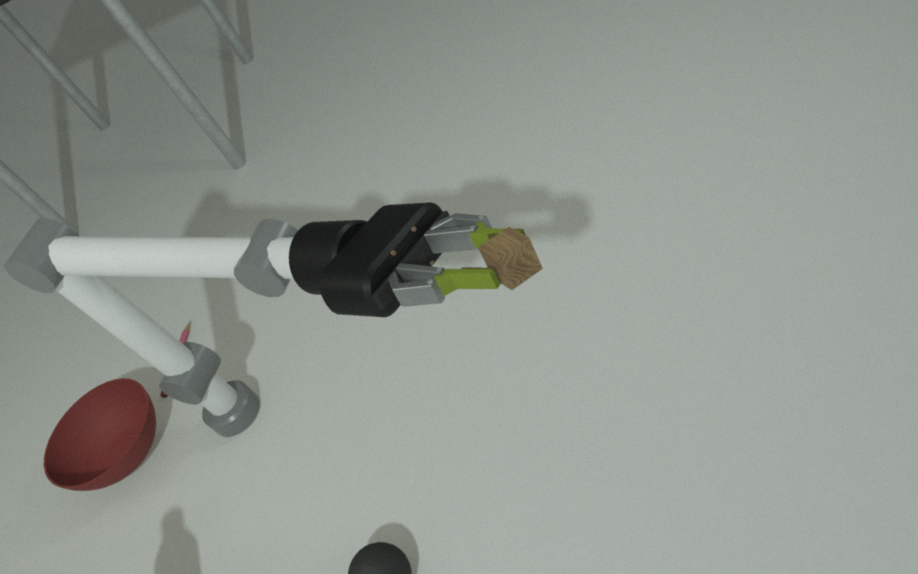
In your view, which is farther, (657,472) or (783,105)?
(783,105)

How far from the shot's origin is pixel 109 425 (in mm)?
1176

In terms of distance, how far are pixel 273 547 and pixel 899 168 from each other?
2.834ft

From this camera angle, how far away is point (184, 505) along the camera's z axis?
1045 mm

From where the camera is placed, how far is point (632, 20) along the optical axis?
132.9 cm

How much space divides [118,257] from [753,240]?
2.361ft

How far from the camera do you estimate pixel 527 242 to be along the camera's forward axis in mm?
630

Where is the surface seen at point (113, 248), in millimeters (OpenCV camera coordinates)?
(-362, -40, 842)

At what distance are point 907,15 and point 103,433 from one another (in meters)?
1.276

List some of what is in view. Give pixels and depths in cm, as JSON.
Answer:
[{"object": "bowl", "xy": [101, 437], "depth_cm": 117.0}]

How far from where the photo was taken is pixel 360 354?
109.2 centimetres

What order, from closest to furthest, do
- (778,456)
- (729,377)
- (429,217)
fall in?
1. (429,217)
2. (778,456)
3. (729,377)

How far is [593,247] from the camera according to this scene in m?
1.052

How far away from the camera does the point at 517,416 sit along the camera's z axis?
0.935 m

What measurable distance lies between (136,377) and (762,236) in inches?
36.66

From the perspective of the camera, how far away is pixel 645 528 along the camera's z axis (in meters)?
0.796

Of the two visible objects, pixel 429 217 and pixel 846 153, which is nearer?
pixel 429 217

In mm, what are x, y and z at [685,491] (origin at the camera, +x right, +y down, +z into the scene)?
(227, 205, 804)
